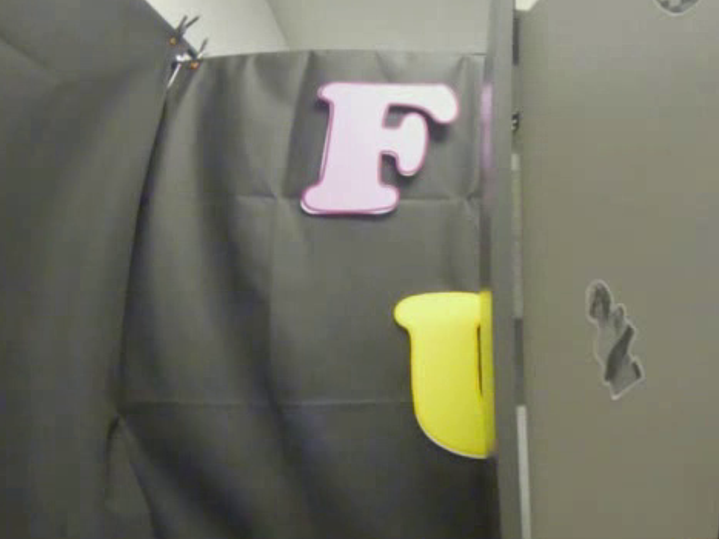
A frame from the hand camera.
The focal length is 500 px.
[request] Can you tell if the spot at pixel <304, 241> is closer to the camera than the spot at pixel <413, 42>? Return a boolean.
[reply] true
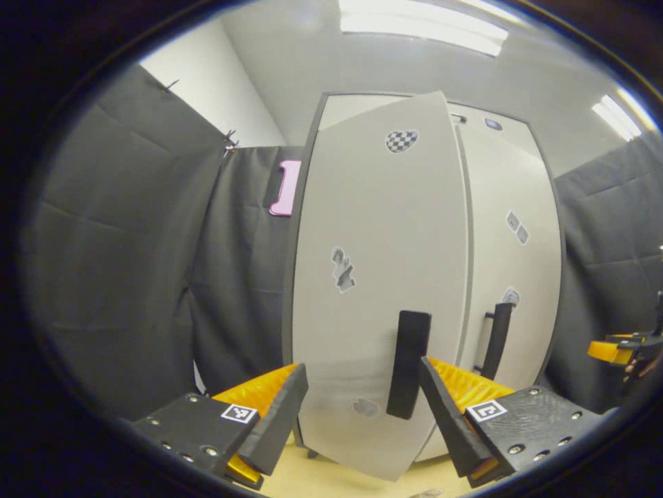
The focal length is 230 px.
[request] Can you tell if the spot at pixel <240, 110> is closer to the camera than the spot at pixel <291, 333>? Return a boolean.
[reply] false
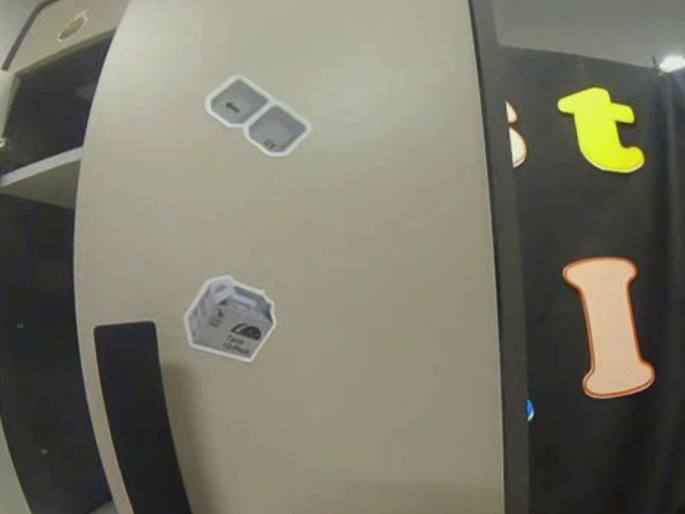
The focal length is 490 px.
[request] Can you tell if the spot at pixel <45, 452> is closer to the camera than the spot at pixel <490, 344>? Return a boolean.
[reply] false
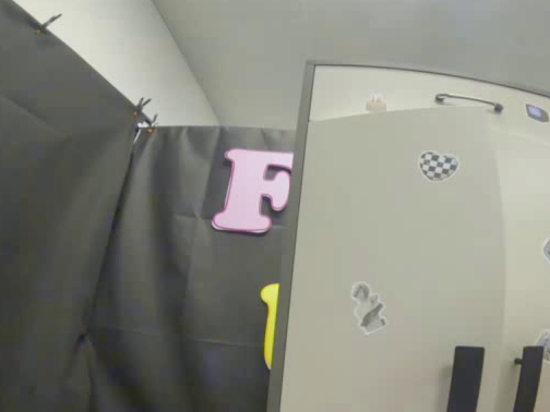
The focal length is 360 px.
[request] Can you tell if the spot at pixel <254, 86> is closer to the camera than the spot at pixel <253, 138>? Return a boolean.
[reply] false
